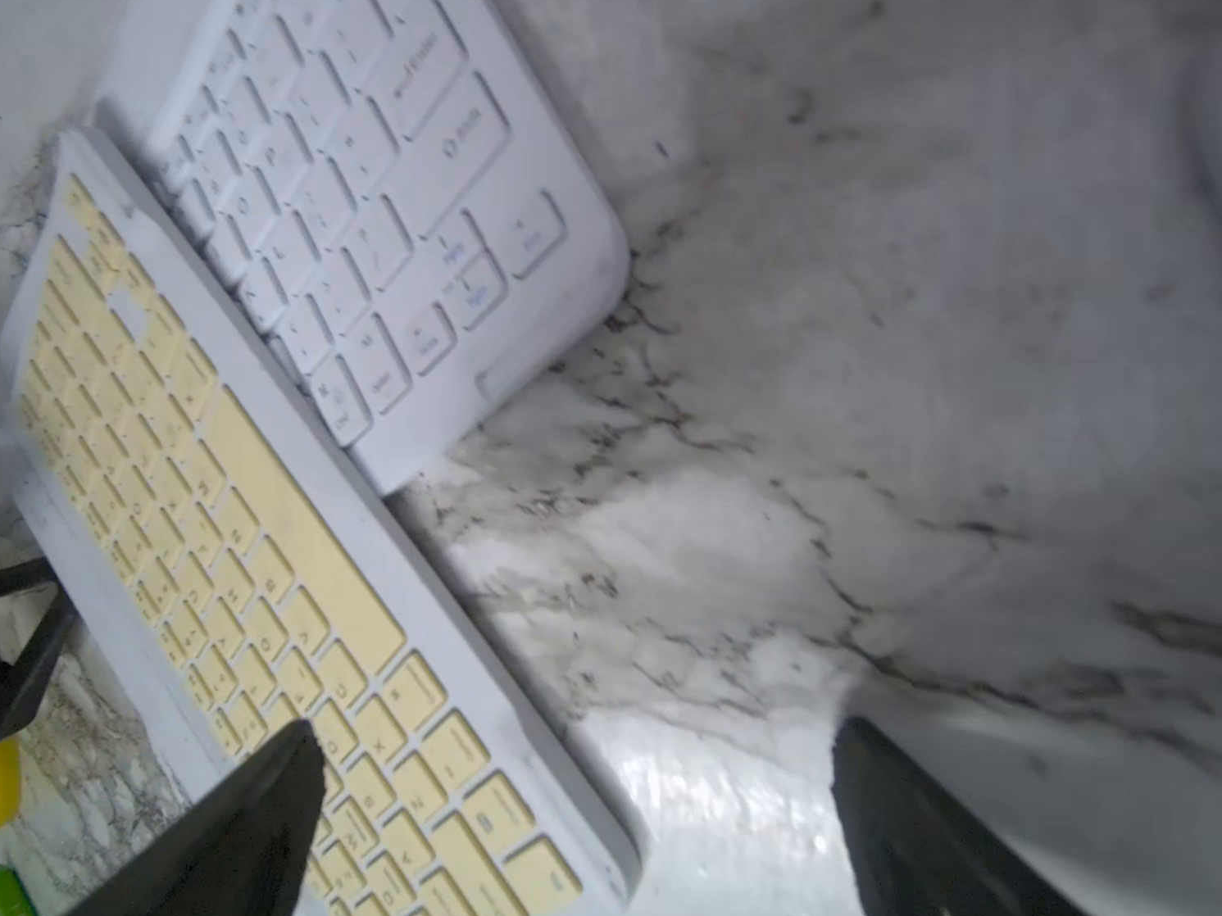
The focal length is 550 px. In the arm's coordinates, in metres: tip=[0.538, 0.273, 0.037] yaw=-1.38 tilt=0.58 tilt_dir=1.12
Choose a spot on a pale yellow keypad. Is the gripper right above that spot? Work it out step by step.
Pale yellow keypad: at (279, 637)
Spot straight below the gripper: (636, 697)
Error right in the image ≈ -0.110 m
Error up in the image ≈ -0.010 m, after correcting for the viewing angle (in raw pixels, the point is above the landing spot)
Image right, in the arm's axes = (cos(yaw), sin(yaw)) = (cos(-1.38), sin(-1.38)) = (0.190, -0.982)
Image up, in the arm's axes = (-sin(yaw), cos(yaw)) = (0.982, 0.190)
Move = error right × image right + error up × image up = -0.110 × (0.190, -0.982) + (-0.010) × (0.982, 0.190) = (-0.031, 0.106) m
New position = tip + move = (0.538, 0.273) + (-0.031, 0.106) = (0.507, 0.379) m
Distance to move = √((-0.031)² + 0.106²) = 0.110 m
Lined up (within 0.02 m)? 0.110 ≥ 0.02, so no
